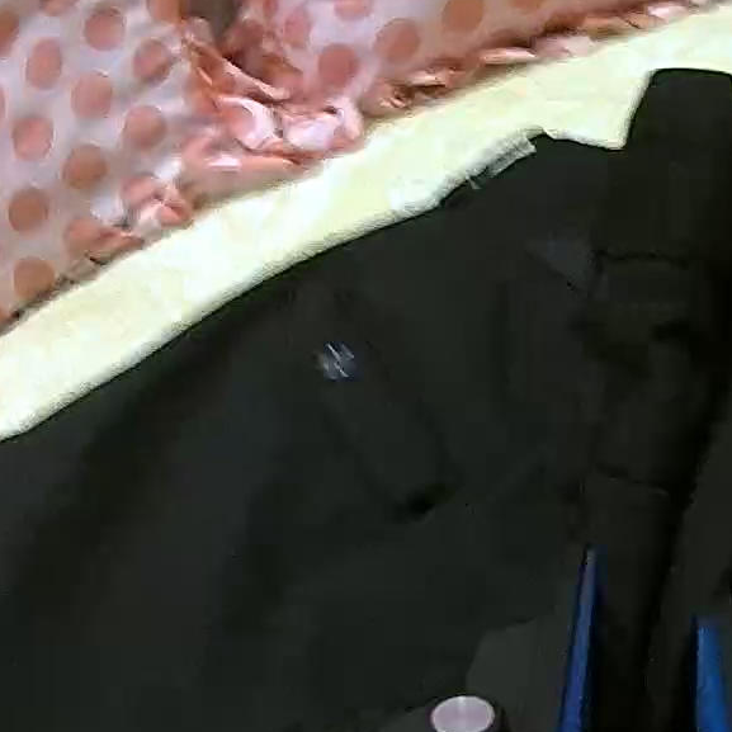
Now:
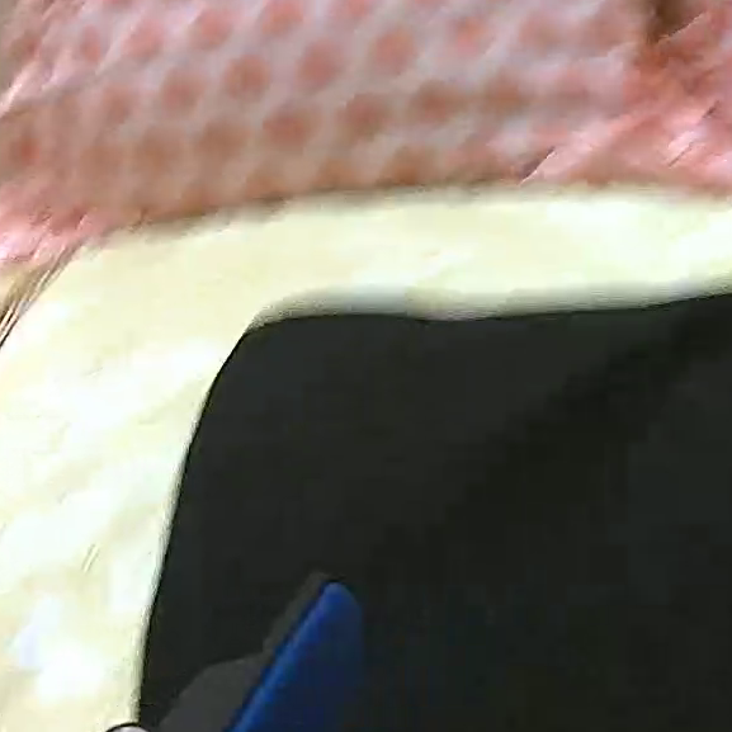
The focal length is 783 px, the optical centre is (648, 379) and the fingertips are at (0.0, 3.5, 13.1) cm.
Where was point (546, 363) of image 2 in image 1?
[53, 454]
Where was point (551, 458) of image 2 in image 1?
[73, 556]
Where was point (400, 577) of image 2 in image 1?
out of view
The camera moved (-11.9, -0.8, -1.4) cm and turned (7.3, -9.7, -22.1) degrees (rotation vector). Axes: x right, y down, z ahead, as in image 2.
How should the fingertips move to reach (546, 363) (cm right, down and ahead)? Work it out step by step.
In image 1: (53, 454)
Lens distortion: too large to triangulate
Depth by eye ≈ 25.3 cm
Right of the camera = (x - centre x) · depth / focal length = (546 - 648) · 25.3 / 783 = -3.3 cm
Down from the camera = (y - centre y) · depth / focal length = (363 - 379) · 25.3 / 783 = -0.5 cm
From the fingertips = (right, down, depth) - fingertips = (-3.3, -0.5, 25.3) - (0.0, 3.5, 13.1) = (-3.3, -4.0, 12.2) cm
Between the fingers? no
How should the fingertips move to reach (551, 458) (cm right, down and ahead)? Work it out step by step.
In image 1: (73, 556)
Lens distortion: too large to triangulate
Depth by eye ≈ 22.4 cm
Right of the camera = (x - centre x) · depth / focal length = (551 - 648) · 22.4 / 783 = -2.8 cm
Down from the camera = (y - centre y) · depth / focal length = (458 - 379) · 22.4 / 783 = 2.3 cm
From the fingertips = (right, down, depth) - fingertips = (-2.8, 2.3, 22.4) - (0.0, 3.5, 13.1) = (-2.8, -1.2, 9.3) cm
Between the fingers? no
